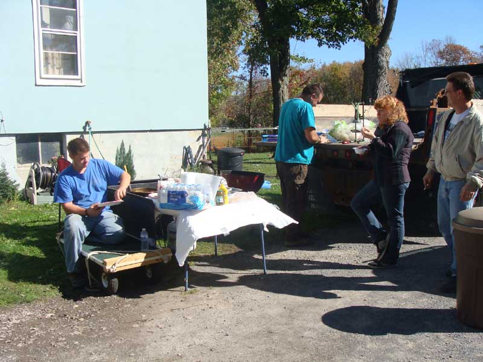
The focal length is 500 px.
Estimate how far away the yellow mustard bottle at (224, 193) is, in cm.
504.3
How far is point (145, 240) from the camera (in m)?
4.969
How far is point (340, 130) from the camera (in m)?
6.824
